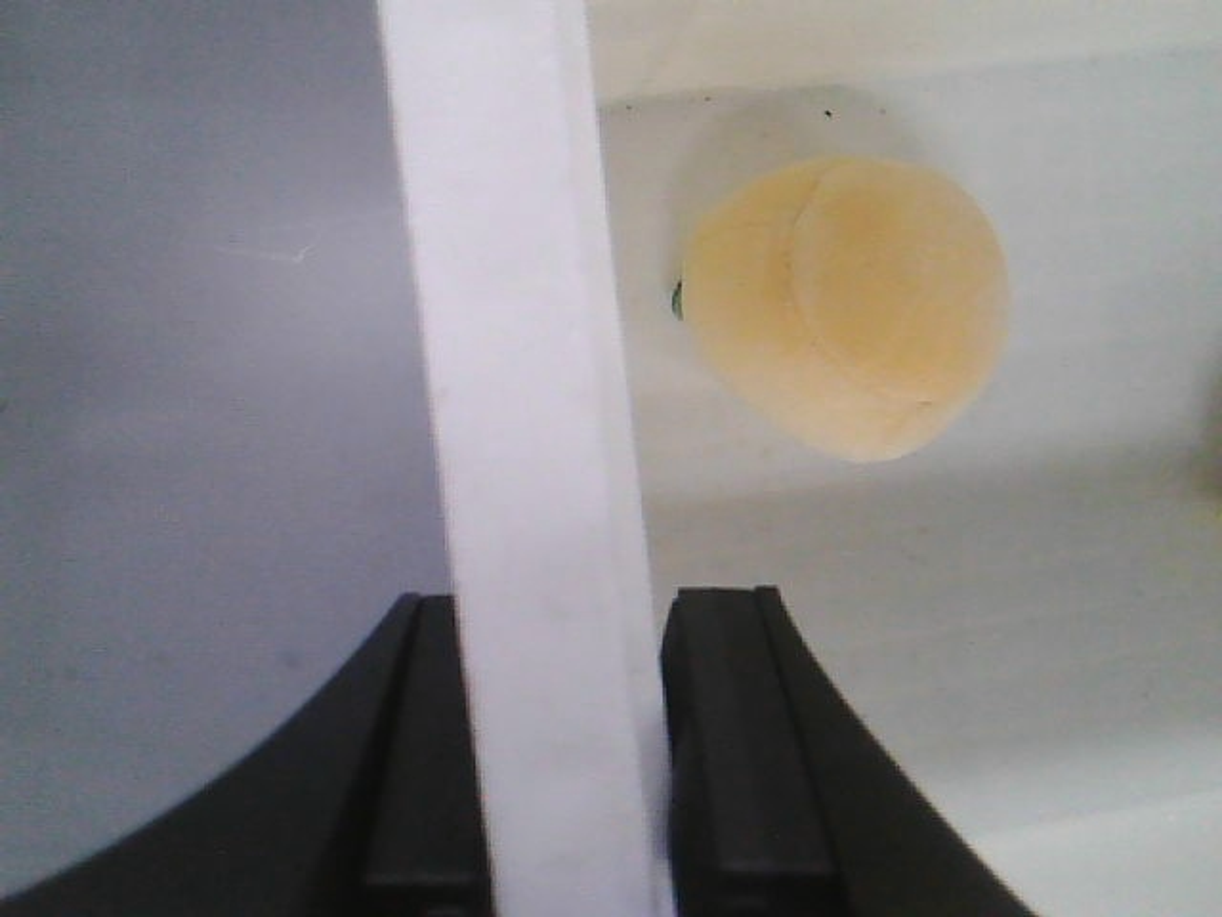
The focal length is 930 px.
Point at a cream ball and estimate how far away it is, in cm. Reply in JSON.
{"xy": [848, 308], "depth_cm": 23.6}
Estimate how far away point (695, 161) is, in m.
0.289
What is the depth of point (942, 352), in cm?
24.3
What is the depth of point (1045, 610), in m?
0.311
